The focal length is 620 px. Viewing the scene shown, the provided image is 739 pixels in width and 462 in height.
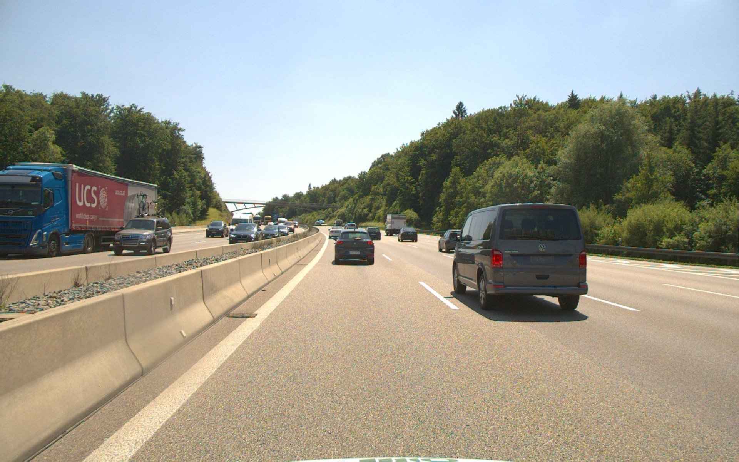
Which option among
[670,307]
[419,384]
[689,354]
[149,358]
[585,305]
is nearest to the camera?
[419,384]

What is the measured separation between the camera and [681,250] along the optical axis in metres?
47.0

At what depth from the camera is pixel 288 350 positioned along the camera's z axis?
7.91 meters

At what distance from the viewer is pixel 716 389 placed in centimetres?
606

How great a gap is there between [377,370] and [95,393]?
2881 millimetres

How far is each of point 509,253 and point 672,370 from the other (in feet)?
12.1

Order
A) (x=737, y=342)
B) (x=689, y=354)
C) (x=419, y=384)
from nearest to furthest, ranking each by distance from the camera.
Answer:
1. (x=419, y=384)
2. (x=689, y=354)
3. (x=737, y=342)

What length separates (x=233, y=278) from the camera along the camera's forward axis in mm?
12342

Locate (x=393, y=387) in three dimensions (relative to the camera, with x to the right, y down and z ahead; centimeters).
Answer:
(17, 151, 613)

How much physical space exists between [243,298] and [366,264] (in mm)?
14542

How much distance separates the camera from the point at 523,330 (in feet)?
31.6

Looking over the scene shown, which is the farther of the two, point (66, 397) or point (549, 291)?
point (549, 291)

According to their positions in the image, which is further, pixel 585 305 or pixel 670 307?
pixel 670 307

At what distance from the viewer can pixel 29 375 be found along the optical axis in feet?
14.3

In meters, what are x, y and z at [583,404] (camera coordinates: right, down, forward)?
(1.84, 1.49, 5.49)

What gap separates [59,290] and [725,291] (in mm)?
15431

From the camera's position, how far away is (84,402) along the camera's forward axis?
488cm

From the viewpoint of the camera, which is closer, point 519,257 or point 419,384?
point 419,384

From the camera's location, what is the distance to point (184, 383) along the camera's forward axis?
242 inches

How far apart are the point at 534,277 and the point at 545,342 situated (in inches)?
66.3

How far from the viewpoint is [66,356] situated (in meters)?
4.89

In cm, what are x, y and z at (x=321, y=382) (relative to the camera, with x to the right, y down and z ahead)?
(-55, 148, 624)

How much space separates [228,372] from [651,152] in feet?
230
